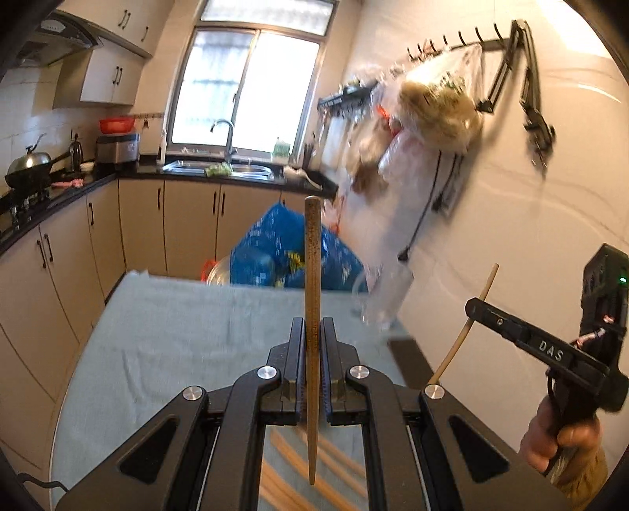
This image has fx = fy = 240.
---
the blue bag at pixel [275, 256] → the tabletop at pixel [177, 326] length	482 millimeters.
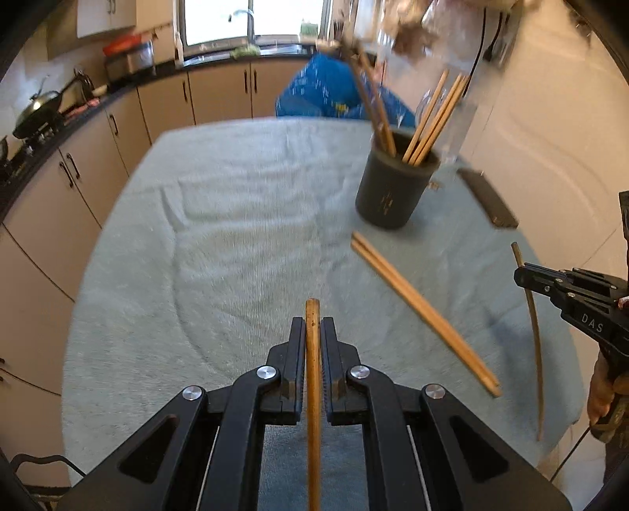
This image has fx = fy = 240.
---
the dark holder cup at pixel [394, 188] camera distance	240 millimeters.
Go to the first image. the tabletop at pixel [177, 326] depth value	406 millimeters.
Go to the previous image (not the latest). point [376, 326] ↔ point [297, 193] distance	1083 millimeters.
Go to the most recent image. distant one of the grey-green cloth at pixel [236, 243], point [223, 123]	Point [223, 123].
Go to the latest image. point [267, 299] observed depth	222 millimeters.
